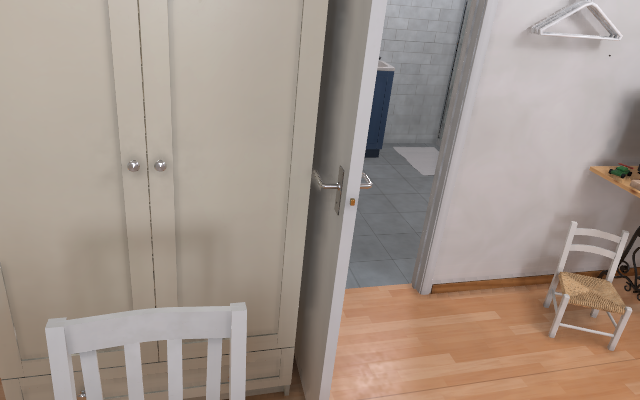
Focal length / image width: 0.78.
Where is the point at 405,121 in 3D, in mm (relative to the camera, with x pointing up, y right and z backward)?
(783, 852, -5006)

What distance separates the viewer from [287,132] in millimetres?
1539

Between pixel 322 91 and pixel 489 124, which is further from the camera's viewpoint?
pixel 489 124

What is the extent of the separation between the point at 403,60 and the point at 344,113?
348.2 cm

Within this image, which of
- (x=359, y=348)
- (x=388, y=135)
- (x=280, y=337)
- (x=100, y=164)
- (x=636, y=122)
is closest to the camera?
(x=100, y=164)

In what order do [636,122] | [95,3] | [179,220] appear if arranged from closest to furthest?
[95,3] → [179,220] → [636,122]

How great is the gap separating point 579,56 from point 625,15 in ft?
0.883

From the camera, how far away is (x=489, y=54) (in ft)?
7.377

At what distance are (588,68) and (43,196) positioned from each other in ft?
7.831

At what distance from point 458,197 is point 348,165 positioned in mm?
1293

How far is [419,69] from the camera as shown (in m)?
4.793

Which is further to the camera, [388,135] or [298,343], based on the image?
[388,135]

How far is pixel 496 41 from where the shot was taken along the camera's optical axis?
2229mm

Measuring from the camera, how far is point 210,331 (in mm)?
1126

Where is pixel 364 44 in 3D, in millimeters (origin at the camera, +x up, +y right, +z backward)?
(400, 114, -1291)

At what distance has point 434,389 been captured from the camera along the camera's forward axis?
2181 mm

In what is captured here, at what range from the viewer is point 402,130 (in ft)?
16.546

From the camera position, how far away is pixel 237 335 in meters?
1.131

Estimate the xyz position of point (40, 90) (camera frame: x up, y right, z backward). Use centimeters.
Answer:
(28.5, -72.8, -130.8)

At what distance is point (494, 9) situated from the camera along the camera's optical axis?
2148 mm

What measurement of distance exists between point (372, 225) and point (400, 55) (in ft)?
6.511

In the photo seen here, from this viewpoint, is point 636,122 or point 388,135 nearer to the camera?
point 636,122

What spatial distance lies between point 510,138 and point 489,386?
1.176m
